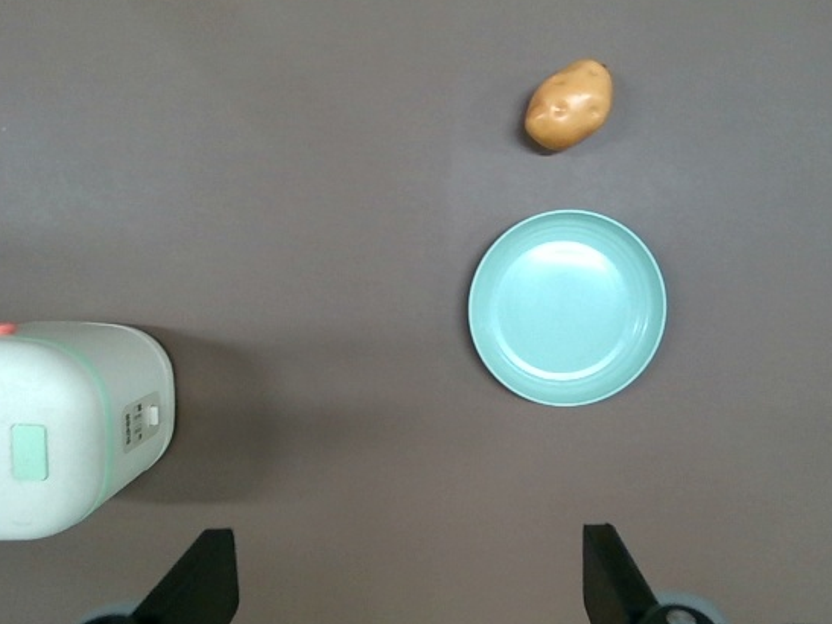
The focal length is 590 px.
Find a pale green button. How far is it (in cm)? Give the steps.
Pixel: (28, 436)
Edges: (30, 425), (30, 480)
Size in the image = 480 - 425 = 55 px
True size ~ 4.3 cm
Distance from the camera = focal length * true size / size in the image = 590 * 4.3 / 55 = 46.1 cm
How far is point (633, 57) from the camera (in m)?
0.585
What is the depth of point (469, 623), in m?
0.650
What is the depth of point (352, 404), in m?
0.623
